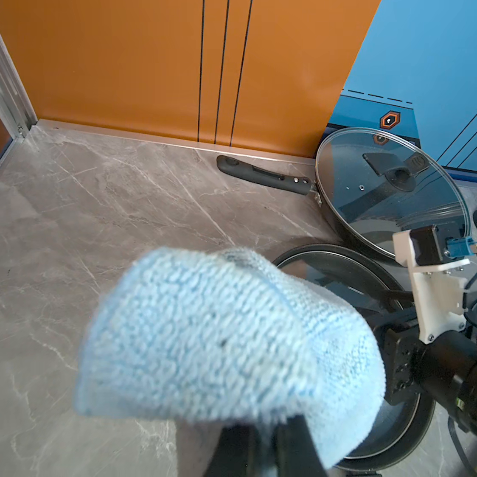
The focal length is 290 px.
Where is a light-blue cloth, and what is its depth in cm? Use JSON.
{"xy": [217, 340], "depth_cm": 7.2}
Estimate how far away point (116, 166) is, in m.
0.532
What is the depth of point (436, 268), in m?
0.237
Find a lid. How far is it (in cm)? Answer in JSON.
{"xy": [386, 187], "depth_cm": 52.3}
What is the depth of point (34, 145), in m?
0.516
